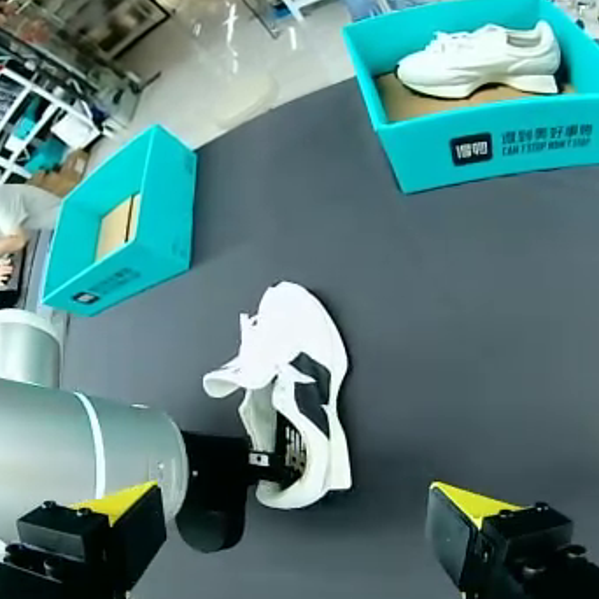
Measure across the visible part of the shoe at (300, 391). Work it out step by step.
True span ≈ 14.3 cm
Edge pixels: (241, 421), (345, 370)
Span in the image = √((345 - 241)² + (421 - 370)²) = 116 px
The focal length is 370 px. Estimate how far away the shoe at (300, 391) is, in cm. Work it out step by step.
Distance = focal length × true span / span in the image = 370 × 14.3 / 116 = 45.6 cm
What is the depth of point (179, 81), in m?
2.40
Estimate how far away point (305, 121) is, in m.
0.59
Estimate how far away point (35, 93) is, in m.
2.16
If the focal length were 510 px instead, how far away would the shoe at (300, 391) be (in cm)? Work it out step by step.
Distance = focal length × true span / span in the image = 510 × 14.3 / 116 = 62.9 cm
